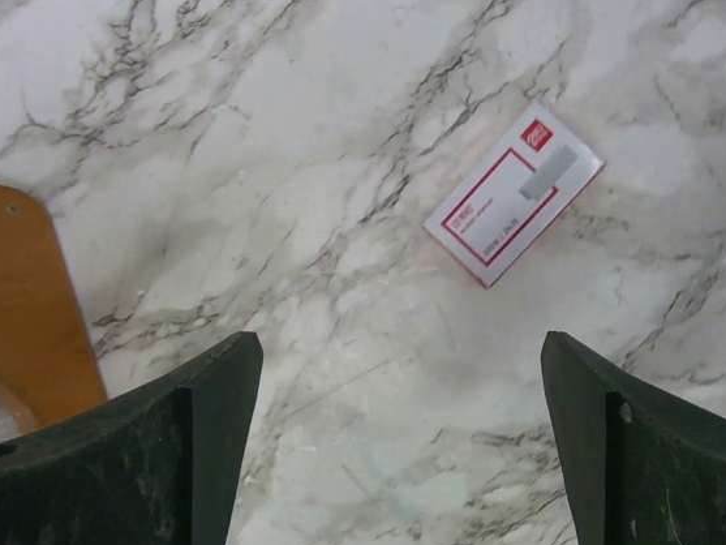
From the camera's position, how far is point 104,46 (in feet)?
0.974

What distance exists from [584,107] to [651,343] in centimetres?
10.2

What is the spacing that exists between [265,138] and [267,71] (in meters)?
0.032

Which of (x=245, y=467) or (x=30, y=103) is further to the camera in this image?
(x=30, y=103)

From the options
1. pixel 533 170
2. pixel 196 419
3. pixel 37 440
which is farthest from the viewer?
pixel 533 170

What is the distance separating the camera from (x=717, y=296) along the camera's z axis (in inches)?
8.37

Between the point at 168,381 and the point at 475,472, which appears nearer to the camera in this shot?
the point at 168,381

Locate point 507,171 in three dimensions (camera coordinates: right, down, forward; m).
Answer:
(0.060, -0.041, 0.227)

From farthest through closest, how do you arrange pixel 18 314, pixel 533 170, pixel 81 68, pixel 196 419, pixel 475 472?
1. pixel 81 68
2. pixel 18 314
3. pixel 475 472
4. pixel 533 170
5. pixel 196 419

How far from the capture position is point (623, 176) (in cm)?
22.3

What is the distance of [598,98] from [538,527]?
184 millimetres

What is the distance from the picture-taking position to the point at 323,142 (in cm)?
26.2

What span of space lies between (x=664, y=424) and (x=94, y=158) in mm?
295

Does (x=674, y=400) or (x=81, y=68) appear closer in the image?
(x=674, y=400)

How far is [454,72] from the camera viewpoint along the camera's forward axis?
24.3cm

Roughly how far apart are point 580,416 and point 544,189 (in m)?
0.134

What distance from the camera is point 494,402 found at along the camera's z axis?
0.241 meters

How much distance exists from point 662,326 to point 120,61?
284 millimetres

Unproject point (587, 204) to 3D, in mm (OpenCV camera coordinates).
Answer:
(94, -29, 227)

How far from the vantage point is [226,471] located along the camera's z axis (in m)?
0.125

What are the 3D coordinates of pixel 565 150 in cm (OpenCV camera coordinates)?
(8.1, -4.9, 22.0)

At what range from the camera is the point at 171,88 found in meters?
0.286

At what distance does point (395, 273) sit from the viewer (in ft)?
0.831
